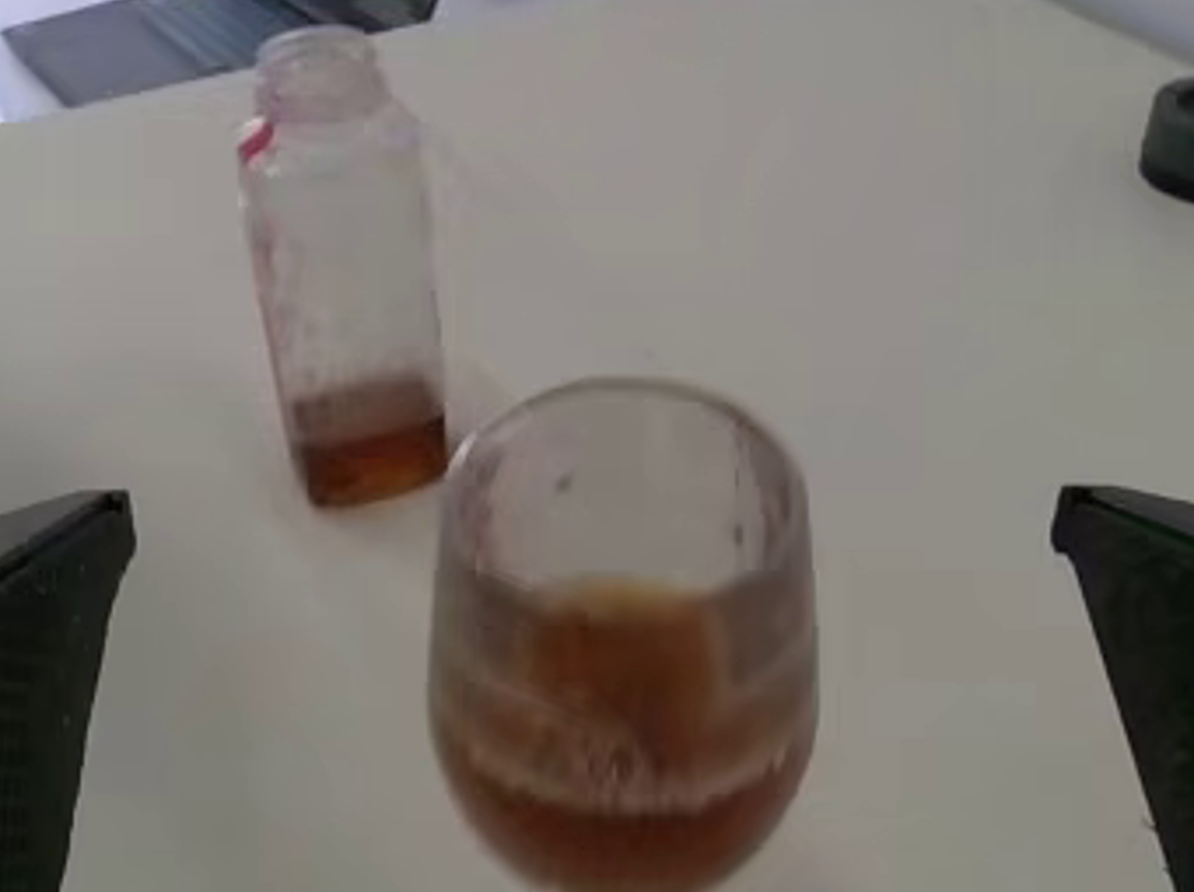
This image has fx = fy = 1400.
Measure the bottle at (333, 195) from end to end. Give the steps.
Real size: about 15.3 cm
Endpoints: (313, 29), (372, 497)
Size in pixels = sqrt((372 - 313)^2 + (497 - 29)^2) = 472 px
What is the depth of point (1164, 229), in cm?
58.3
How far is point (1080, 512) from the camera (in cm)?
10.1
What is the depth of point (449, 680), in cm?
23.5
